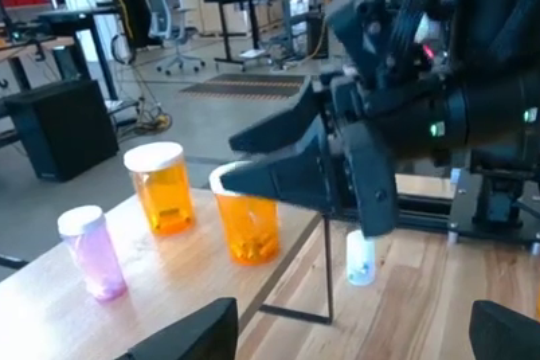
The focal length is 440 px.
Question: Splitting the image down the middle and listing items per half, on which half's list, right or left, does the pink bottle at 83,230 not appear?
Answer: Right.

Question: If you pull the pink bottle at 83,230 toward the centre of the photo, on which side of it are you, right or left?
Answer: Right.

